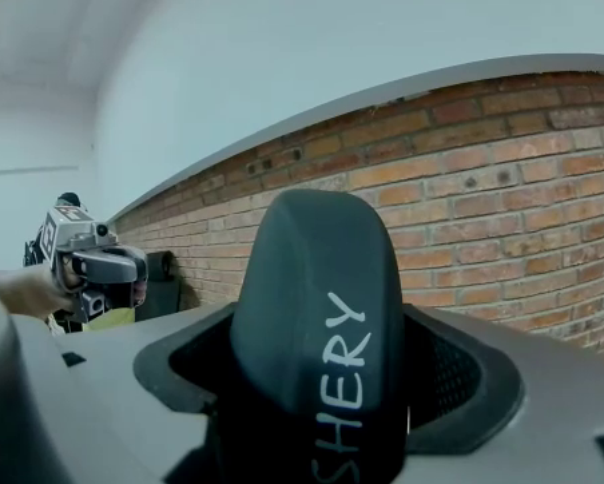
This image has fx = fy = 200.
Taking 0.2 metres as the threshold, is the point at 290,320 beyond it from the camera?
No.
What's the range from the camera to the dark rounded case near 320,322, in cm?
Around 7.1 centimetres.
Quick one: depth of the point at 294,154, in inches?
Around 23.0 inches.
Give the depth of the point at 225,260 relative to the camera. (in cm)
Around 87.9 centimetres.
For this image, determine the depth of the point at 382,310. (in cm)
Around 7.1 centimetres.
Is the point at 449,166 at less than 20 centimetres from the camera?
No.
